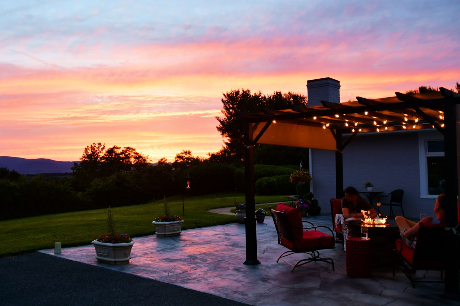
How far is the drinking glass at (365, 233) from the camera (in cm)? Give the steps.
Edge pixels: (364, 226), (364, 239)
Actual size ≈ 22.0 cm
Size in the image = 239 - 226 = 13 px
Focal length ≈ 410 px
Depth = focal length × actual size / size in the image = 410 × 22.0 / 13 = 693.8 cm
